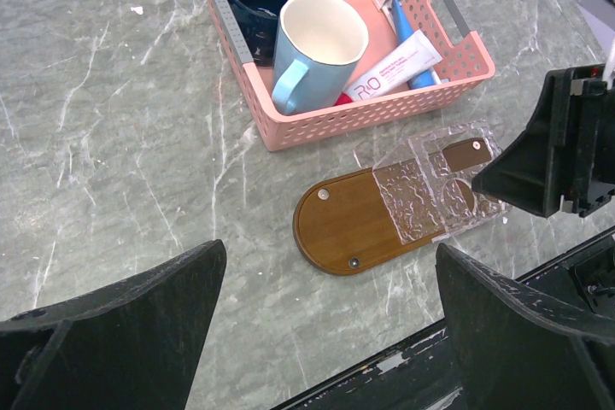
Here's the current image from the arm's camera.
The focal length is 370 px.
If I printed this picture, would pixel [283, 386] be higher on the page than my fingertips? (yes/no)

No.

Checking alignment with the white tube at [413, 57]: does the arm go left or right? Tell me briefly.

Right for the white tube at [413, 57].

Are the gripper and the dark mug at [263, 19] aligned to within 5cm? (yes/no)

No.

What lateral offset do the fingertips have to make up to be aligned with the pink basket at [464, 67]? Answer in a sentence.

It's 15.7cm to the right.

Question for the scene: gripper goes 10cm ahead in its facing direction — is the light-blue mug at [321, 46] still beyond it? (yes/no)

Yes.

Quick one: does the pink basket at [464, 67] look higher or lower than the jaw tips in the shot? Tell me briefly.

In the shot, the pink basket at [464, 67] appears higher than the jaw tips.

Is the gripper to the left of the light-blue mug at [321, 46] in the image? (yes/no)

No.

